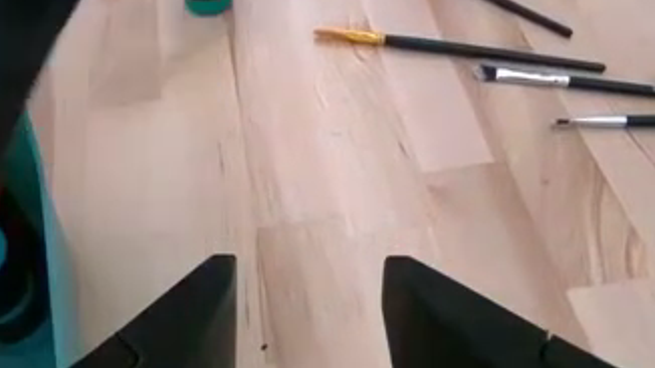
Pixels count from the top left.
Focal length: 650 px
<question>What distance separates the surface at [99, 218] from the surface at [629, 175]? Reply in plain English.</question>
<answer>The estimated distance from the surface at [629, 175] to the surface at [99, 218] is 28.2 cm.</answer>
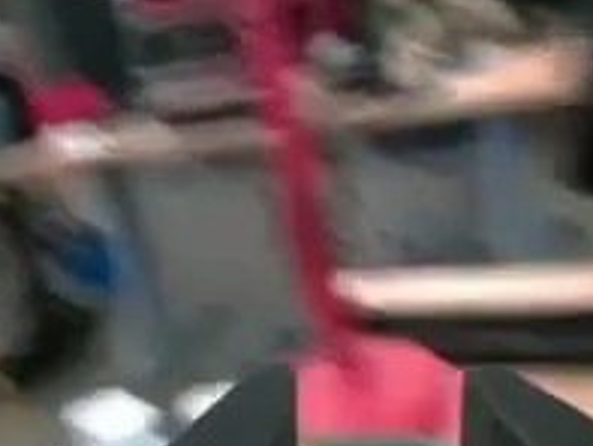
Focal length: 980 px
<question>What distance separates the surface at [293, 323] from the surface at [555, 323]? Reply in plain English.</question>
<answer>The estimated distance from the surface at [555, 323] to the surface at [293, 323] is 243.9 cm.</answer>
